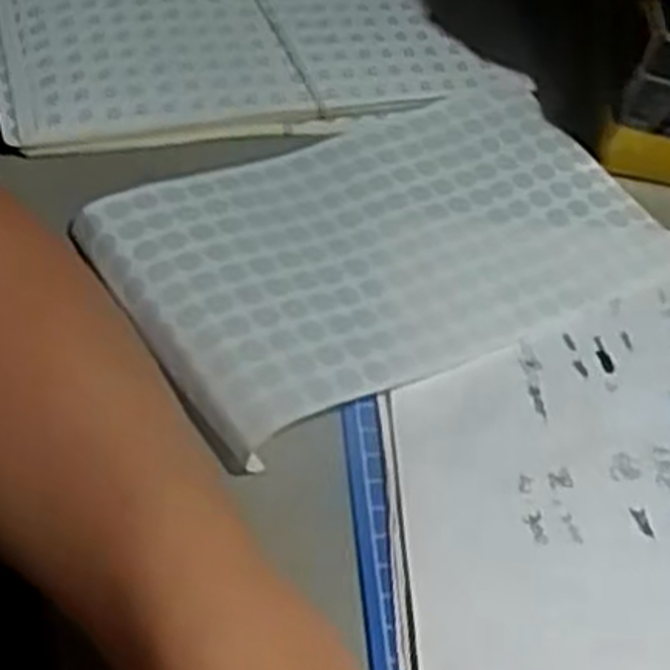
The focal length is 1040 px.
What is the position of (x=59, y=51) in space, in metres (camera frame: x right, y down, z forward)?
(-0.120, -0.124, 0.452)

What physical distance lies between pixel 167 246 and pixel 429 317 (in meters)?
0.10

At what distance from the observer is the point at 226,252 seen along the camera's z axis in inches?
14.87

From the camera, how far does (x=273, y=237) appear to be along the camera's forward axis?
38.8cm

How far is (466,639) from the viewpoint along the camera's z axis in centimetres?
32.1

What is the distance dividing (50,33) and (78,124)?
0.07 metres

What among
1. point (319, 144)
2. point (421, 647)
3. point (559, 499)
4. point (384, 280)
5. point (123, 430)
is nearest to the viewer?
point (123, 430)

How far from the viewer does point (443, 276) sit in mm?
392

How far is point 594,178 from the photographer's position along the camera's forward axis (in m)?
0.44

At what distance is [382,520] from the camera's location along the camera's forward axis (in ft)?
1.12

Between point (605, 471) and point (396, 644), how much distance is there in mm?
97

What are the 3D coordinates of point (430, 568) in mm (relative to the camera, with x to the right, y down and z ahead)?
(31, 74, 334)

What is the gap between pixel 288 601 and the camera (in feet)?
0.87

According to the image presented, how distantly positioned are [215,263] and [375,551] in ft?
0.38

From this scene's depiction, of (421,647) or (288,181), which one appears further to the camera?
(288,181)

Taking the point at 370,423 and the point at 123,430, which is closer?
the point at 123,430

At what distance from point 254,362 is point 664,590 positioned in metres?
0.15

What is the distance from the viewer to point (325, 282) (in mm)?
380

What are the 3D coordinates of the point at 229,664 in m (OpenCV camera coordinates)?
(-0.024, 0.076, 0.248)

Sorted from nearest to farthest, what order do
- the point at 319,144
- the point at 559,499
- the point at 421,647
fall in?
the point at 421,647, the point at 559,499, the point at 319,144

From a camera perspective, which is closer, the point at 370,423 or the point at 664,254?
the point at 370,423

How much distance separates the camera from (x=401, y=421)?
1.178 ft

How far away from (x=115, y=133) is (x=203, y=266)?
0.08m
